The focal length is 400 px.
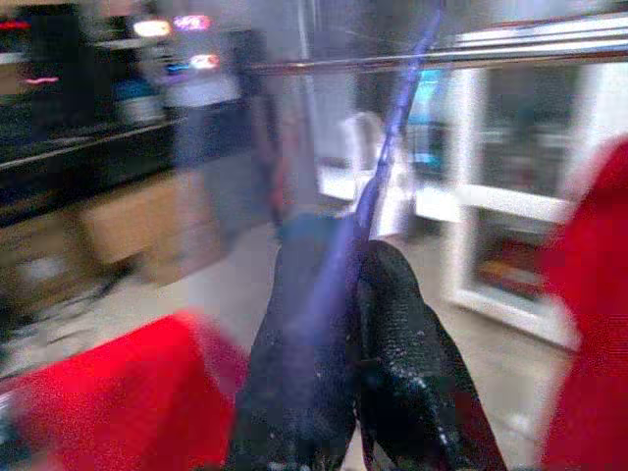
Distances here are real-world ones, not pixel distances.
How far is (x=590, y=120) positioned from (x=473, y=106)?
23.6 cm

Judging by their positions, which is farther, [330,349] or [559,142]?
[559,142]

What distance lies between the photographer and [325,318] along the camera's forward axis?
62mm

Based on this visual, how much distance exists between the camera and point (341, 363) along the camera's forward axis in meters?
0.060

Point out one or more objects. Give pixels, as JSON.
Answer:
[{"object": "blue hanger", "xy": [387, 162]}]

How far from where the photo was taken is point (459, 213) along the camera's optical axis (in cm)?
106.2

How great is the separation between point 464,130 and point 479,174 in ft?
0.394

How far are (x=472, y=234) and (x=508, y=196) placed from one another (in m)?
0.163

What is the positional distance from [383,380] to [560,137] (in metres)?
0.975

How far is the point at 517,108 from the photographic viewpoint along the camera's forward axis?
2.880 ft

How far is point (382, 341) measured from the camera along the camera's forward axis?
0.206 feet

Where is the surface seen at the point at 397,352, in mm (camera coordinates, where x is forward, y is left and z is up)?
(60, -13, -18)

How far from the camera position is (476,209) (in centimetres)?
105.3

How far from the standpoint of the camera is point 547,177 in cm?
90.0

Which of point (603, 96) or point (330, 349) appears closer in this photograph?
point (330, 349)

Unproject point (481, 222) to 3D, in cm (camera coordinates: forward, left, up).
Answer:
(109.7, -46.8, 2.6)

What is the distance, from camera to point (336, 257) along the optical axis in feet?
0.237
